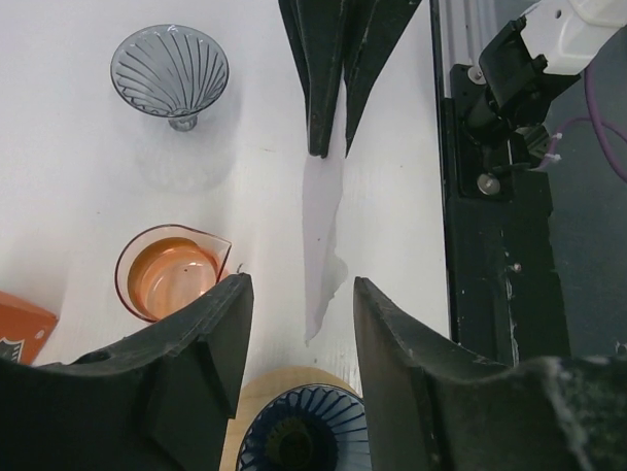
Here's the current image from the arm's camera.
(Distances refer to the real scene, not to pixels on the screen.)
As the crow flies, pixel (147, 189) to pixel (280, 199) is 0.143 meters.
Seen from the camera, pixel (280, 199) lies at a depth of 0.449 meters.
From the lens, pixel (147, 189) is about 0.431 meters away.
